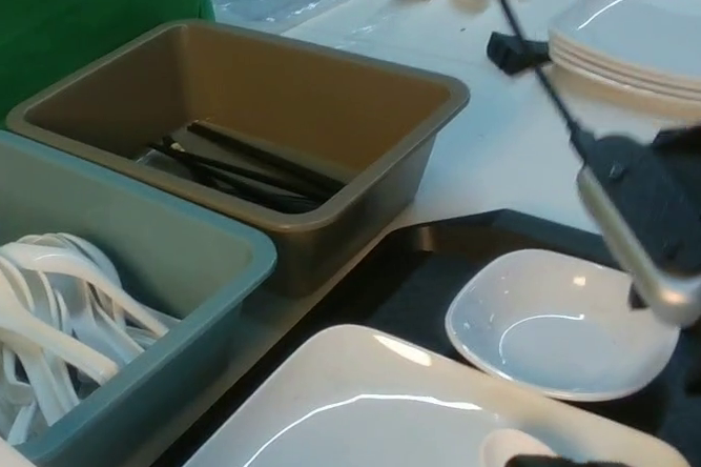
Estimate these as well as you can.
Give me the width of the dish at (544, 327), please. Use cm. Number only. 12.6
